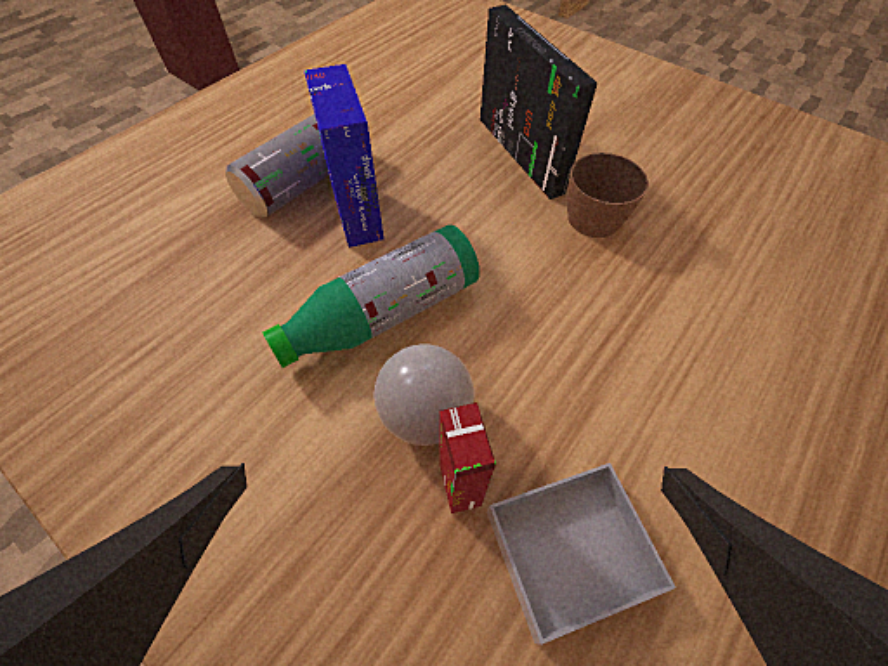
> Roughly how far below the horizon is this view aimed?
58°
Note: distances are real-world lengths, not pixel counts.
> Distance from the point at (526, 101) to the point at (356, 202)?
190 mm
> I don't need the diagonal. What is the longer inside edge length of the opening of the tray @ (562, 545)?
80 mm
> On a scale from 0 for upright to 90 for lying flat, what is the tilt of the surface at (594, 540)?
90°
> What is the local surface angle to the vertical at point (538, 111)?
0°
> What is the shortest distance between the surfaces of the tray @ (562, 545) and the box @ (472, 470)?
5 mm
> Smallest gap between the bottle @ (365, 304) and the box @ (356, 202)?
45 mm
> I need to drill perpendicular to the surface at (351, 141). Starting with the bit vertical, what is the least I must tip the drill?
90°
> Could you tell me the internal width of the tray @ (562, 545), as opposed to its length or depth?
71 mm
